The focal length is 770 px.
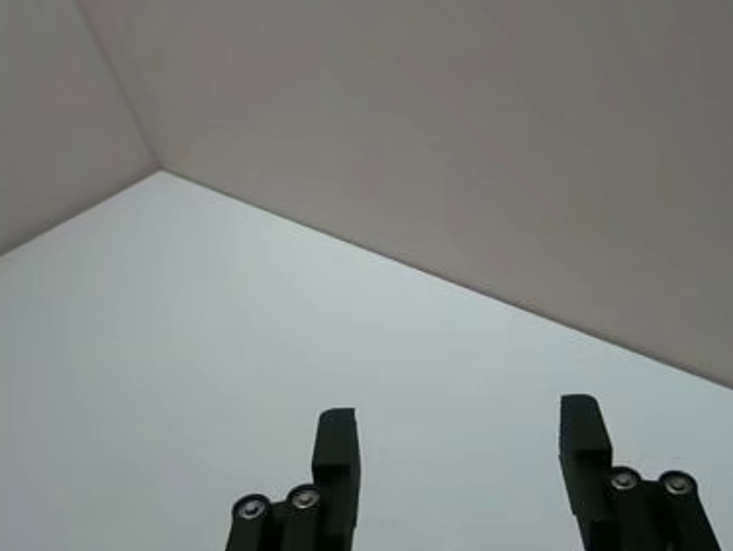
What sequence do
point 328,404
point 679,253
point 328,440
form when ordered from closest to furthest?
point 328,440, point 679,253, point 328,404

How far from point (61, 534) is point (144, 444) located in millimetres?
70

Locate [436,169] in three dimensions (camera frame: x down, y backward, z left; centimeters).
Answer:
(-7.3, -52.1, -4.8)

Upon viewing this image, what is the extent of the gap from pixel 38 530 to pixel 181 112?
0.44 m

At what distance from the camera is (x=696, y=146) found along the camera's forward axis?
1.128 ft

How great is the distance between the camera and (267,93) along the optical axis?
0.63 metres

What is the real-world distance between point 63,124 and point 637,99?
663 mm

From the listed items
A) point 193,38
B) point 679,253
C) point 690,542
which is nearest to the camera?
point 690,542

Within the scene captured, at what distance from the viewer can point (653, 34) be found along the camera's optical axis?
12.78 inches

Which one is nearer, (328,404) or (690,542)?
(690,542)

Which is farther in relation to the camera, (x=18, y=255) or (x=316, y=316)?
(x=18, y=255)

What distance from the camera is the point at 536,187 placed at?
45.3 centimetres

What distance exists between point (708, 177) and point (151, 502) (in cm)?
37.2

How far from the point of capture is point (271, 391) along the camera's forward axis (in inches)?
21.24

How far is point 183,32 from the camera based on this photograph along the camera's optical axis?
26.84 inches

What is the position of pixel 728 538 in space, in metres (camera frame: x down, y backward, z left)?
(0.121, -0.351, -0.167)

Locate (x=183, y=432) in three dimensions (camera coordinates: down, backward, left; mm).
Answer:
(102, -534, 120)

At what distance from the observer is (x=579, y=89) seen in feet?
1.25

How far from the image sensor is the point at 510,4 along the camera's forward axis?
380 millimetres

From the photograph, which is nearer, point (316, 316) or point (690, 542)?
point (690, 542)

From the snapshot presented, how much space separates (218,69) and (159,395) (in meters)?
0.28

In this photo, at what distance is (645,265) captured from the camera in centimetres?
41.9

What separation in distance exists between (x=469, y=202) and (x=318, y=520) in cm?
38.1
